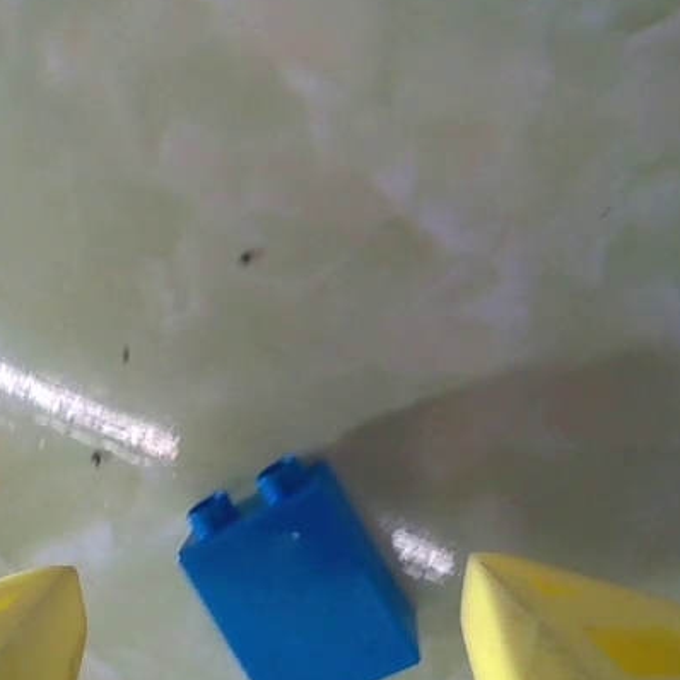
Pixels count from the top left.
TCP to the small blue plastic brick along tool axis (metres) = 0.02
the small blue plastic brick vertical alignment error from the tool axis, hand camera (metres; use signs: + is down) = 0.03
